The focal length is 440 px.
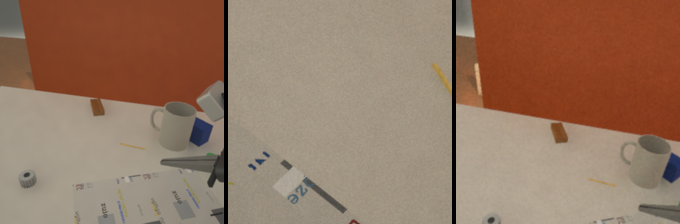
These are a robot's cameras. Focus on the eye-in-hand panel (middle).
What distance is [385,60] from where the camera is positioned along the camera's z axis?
0.302 m

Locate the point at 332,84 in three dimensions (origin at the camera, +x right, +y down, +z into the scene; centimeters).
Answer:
(-0.4, -1.8, 28.9)

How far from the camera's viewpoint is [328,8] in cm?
33.3

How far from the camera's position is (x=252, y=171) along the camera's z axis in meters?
0.252

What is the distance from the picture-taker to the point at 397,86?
0.288 m

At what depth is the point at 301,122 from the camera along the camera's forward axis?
272 millimetres

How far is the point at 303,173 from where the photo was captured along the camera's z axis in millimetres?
251

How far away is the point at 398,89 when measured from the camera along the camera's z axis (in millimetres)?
287

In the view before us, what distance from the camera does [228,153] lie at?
0.259 metres

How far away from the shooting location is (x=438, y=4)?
33.7cm
